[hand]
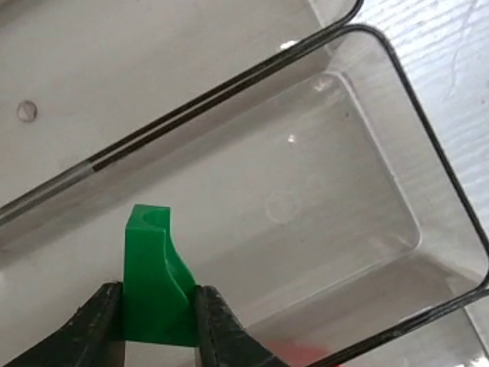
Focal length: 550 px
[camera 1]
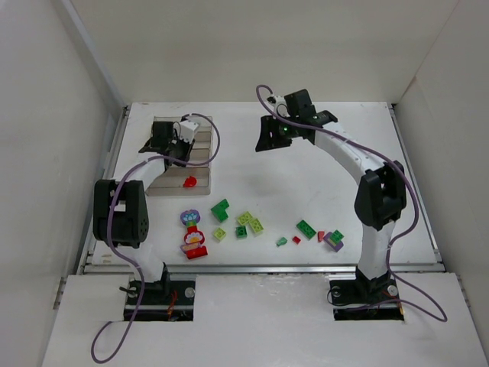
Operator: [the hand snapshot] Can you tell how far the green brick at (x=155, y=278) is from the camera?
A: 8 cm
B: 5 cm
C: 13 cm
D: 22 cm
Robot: C: 13 cm
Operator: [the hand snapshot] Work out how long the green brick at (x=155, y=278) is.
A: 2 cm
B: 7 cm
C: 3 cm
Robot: C: 3 cm
